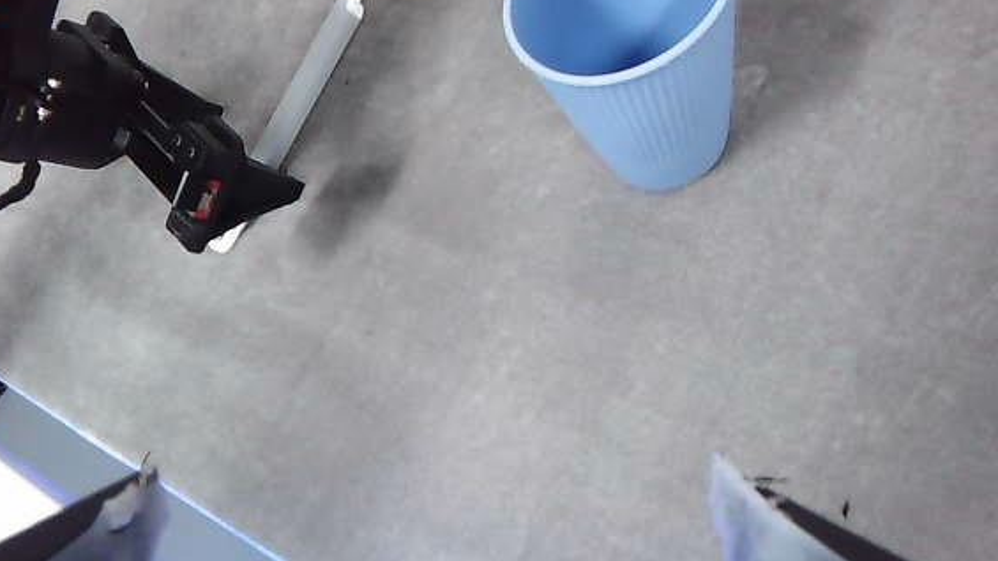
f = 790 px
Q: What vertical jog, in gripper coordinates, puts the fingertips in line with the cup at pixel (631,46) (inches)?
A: Up 2.5 inches.
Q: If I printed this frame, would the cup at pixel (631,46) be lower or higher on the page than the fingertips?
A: Higher.
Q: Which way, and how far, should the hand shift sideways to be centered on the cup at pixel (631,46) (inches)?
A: Right 3.2 inches.
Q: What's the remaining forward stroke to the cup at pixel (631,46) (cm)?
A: ~26.0 centimeters.
